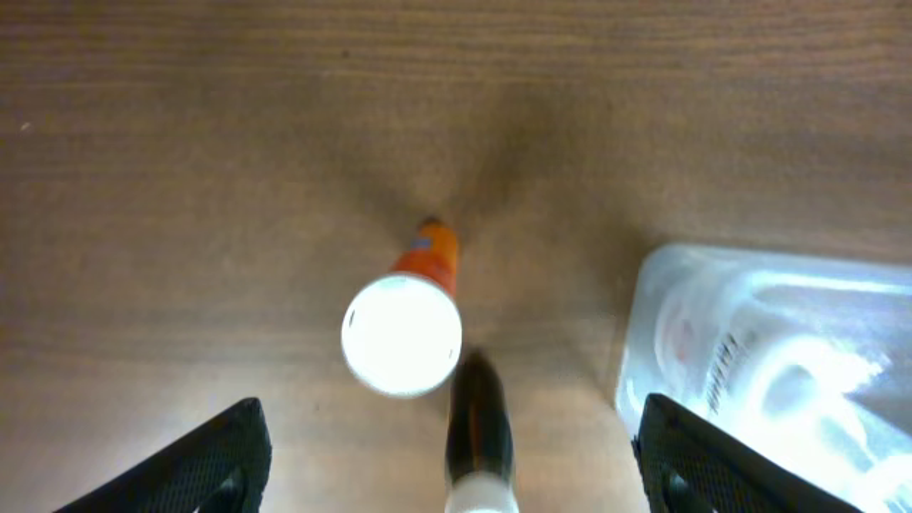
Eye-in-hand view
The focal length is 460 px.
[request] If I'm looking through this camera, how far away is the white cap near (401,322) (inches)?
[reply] 5.1 inches
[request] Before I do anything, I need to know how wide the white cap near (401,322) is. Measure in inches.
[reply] 1.3 inches
